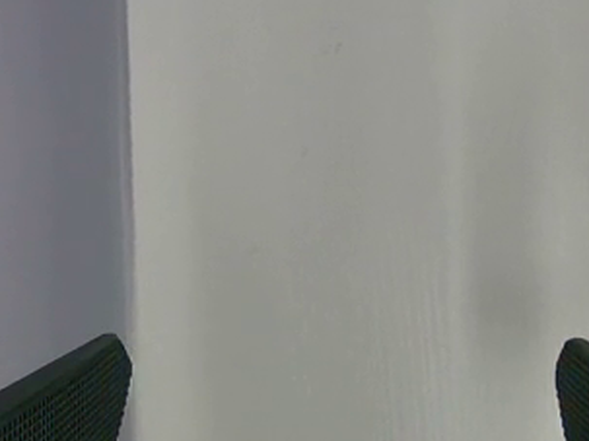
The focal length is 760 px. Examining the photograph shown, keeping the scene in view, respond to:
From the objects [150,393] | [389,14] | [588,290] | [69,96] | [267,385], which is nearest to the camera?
[588,290]

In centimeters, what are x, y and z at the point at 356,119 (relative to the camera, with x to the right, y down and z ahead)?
(2.8, -4.4, 33.3)

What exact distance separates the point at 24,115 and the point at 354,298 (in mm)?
200

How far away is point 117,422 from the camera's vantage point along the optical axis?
0.477 feet

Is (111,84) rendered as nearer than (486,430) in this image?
No

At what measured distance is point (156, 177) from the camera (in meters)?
0.39

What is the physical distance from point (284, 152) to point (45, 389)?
9.72 inches

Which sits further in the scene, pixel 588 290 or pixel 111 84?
pixel 111 84

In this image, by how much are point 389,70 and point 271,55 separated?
0.06 metres

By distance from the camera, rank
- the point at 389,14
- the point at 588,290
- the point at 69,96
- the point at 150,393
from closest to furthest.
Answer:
the point at 588,290 → the point at 389,14 → the point at 150,393 → the point at 69,96

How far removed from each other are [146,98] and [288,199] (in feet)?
0.32

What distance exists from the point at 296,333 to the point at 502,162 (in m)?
0.12

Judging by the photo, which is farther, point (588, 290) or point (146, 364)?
point (146, 364)

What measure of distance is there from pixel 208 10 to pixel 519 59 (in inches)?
6.14

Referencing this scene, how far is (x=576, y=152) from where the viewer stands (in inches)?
11.26

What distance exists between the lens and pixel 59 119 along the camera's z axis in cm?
41.8

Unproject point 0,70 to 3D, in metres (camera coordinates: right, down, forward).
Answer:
(-0.146, -0.075, 0.391)

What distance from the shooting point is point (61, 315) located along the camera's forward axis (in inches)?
16.33

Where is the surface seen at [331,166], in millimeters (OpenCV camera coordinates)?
(17, -24, 339)

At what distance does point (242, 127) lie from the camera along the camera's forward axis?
36.3 centimetres

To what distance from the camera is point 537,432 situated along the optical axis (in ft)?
0.95

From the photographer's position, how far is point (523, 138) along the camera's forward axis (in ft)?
0.97

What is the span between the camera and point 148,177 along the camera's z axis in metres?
0.39
